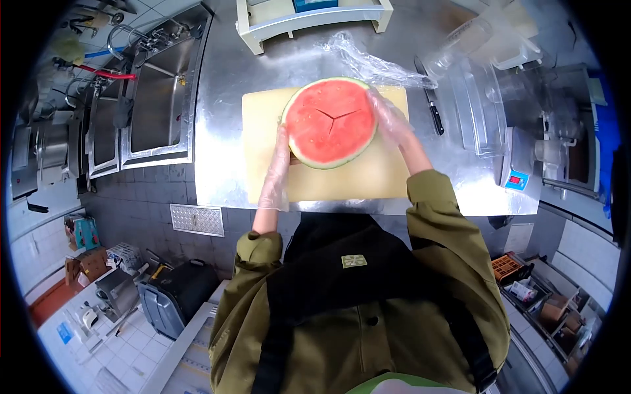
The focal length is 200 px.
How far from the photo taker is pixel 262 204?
1.268ft

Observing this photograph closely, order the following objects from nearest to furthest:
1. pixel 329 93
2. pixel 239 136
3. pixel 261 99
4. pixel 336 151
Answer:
pixel 329 93, pixel 336 151, pixel 261 99, pixel 239 136

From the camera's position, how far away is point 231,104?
51.2 centimetres

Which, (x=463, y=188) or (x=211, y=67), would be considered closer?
(x=211, y=67)

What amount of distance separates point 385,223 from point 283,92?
3.951 feet

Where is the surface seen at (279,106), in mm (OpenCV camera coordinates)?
(-101, -237, 479)

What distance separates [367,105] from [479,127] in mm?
463

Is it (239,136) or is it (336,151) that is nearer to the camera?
(336,151)

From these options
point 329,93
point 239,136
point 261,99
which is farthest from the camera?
point 239,136

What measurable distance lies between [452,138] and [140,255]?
264.8 cm

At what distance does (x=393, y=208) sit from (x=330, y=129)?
0.338 m

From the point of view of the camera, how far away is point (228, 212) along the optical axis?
1.423m

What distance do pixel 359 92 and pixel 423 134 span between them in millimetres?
272

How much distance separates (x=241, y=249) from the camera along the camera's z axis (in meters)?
0.378

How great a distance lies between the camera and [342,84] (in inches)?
14.86

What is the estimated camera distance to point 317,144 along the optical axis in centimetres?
40.8

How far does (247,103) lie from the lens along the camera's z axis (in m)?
0.488

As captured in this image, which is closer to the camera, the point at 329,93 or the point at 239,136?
the point at 329,93

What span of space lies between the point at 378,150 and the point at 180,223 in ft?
5.645

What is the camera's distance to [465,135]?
0.503m

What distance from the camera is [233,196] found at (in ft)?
1.920

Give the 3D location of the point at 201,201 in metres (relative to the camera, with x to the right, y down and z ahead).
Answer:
(-0.394, 0.011, 0.605)

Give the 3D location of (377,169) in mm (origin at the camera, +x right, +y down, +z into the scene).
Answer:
(149, -72, 493)
